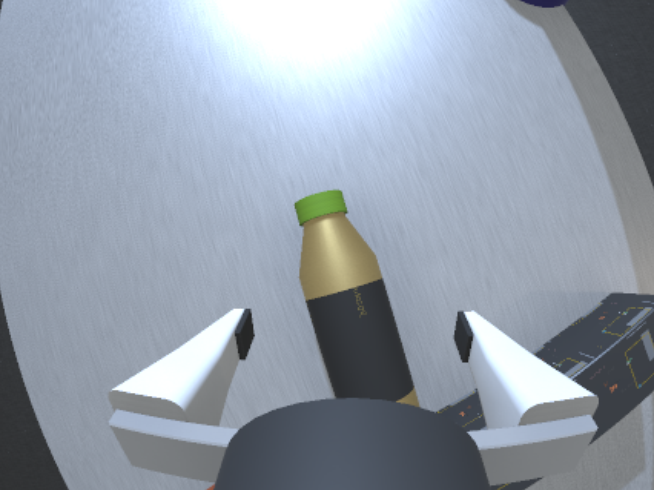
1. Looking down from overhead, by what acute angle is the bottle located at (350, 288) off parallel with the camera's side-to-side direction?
Approx. 74 degrees
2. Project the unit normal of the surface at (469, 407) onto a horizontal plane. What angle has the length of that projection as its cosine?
Approx. 0 degrees
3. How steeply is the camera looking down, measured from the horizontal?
Approx. 83 degrees
